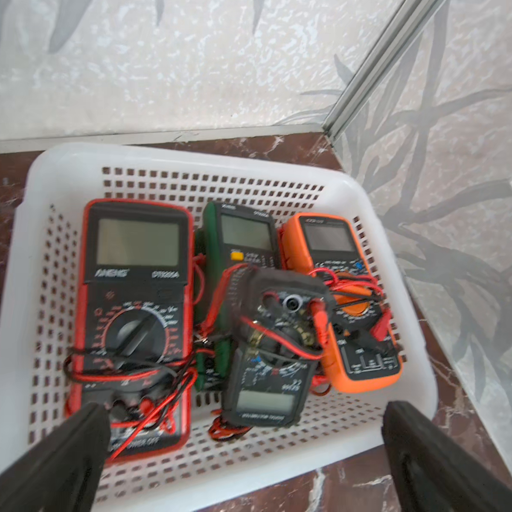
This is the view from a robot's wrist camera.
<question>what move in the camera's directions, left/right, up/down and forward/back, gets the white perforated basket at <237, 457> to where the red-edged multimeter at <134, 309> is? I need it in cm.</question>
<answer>8.1 cm to the left, 9.9 cm up, 1.3 cm forward</answer>
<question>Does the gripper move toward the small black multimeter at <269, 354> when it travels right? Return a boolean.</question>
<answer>true</answer>
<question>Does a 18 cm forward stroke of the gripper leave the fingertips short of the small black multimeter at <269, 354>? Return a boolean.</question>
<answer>false</answer>
